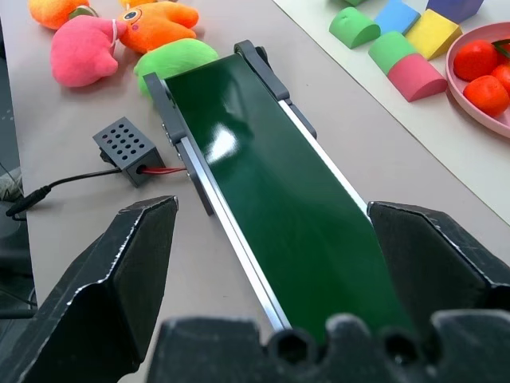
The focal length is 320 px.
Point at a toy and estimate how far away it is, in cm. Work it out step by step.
Position in the image: (84, 43)
Edge pixels: (81, 85), (92, 17)
Span in the image = sqrt((92 - 81)^2 + (85 - 17)^2) = 69 px
Real span ≈ 8.7 cm
Depth = focal length * real span / span in the image = 320 * 8.7 / 69 = 40.3 cm
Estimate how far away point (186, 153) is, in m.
0.257
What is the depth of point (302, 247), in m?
0.206
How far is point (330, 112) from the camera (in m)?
0.354
